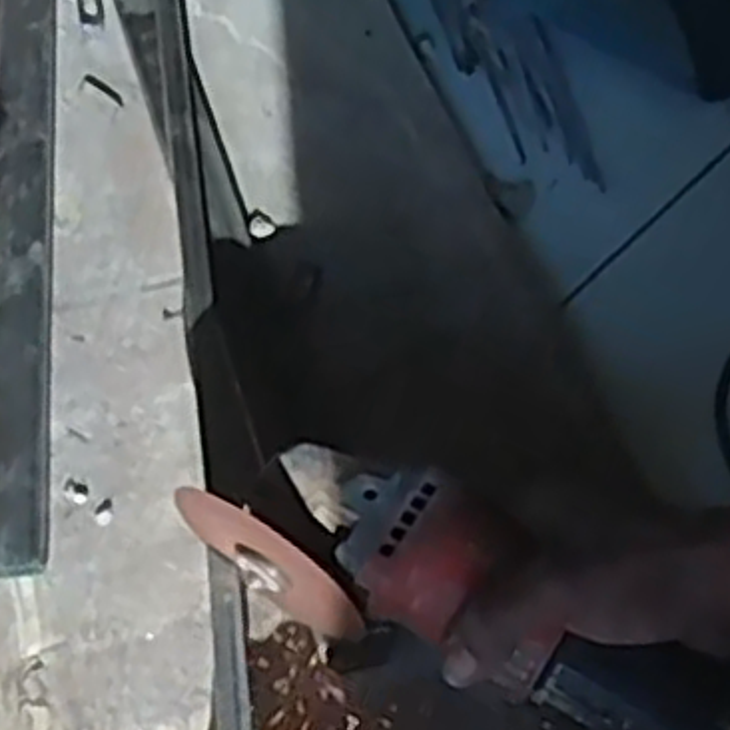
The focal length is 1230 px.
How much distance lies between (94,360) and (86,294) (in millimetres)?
46

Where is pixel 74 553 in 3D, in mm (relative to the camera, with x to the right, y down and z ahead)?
(-146, 95, 619)

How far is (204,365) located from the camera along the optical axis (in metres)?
0.642

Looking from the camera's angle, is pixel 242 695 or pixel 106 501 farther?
pixel 106 501

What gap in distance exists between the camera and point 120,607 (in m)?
0.605

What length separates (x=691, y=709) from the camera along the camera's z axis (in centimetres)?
48.9

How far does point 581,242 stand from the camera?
0.740m

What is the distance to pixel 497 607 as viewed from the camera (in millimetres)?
482

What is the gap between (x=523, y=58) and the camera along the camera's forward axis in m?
0.799

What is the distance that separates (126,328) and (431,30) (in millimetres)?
303

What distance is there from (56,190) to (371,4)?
0.250 m

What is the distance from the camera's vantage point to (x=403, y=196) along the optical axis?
0.753 metres

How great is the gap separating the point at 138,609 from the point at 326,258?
0.770 ft

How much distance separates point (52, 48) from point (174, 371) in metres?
0.265

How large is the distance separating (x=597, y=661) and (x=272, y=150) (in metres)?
0.394

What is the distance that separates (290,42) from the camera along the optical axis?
2.651 ft

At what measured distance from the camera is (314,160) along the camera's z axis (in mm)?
777

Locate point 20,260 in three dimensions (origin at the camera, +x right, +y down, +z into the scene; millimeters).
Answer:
(-195, -60, 693)

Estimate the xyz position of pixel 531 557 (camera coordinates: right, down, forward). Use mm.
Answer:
(66, 77, 492)
